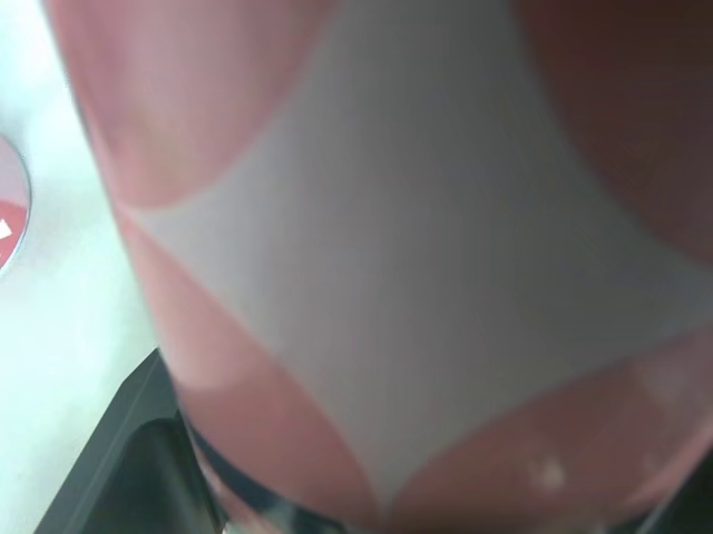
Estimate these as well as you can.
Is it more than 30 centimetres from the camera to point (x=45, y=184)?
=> no
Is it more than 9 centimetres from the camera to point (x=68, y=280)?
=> yes
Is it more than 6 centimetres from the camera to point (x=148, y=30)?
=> yes
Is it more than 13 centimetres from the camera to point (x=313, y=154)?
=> no
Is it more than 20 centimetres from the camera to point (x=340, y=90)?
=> no
